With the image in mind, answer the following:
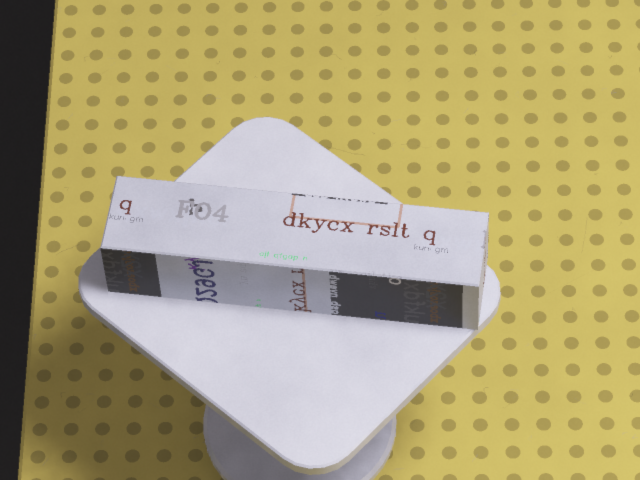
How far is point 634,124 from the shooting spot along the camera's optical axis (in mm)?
1540

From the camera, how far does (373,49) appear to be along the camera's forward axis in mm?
1575

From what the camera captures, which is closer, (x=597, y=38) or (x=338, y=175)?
(x=338, y=175)

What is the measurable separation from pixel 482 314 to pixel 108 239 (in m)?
0.179

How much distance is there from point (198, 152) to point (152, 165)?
26 millimetres

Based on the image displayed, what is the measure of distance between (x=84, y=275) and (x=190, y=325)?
0.194ft

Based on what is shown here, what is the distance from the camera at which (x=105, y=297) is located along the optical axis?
132.8 centimetres

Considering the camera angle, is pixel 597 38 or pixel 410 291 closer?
pixel 410 291

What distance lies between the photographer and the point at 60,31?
5.218 feet

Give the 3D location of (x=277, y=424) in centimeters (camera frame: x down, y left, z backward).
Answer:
(8.5, 2.0, -128.6)

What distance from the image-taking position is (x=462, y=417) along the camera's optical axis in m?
1.440

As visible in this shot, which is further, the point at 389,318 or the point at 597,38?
the point at 597,38

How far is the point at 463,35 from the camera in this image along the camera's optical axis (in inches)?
62.14

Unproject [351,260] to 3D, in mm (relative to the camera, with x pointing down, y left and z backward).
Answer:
(9, -14, -1288)

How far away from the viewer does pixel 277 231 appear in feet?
4.259

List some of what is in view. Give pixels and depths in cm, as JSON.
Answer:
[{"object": "box", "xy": [296, 252], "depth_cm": 129.1}]

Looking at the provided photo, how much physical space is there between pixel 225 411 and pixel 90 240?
246 mm

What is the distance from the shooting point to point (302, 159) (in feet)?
4.489
